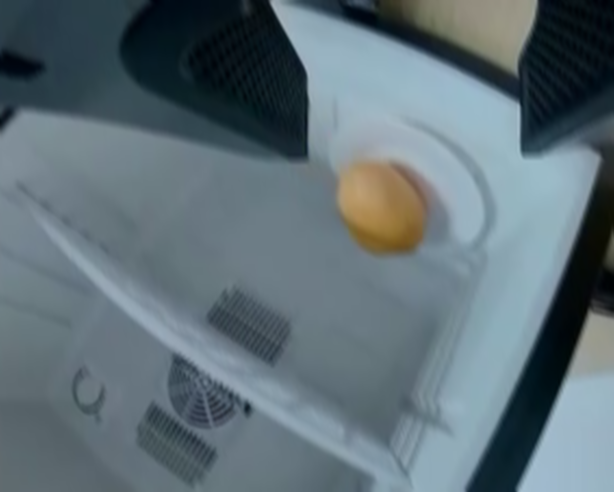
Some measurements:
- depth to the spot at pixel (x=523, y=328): 11 centimetres
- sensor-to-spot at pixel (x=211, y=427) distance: 29 centimetres
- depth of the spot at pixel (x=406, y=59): 19 centimetres
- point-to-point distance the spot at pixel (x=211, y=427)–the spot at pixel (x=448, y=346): 24 centimetres
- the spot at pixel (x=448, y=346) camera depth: 21 centimetres
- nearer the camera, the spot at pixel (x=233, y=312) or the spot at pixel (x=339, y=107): the spot at pixel (x=339, y=107)
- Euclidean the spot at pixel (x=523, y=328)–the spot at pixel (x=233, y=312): 29 centimetres
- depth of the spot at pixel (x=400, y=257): 34 centimetres
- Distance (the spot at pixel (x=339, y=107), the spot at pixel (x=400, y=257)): 16 centimetres
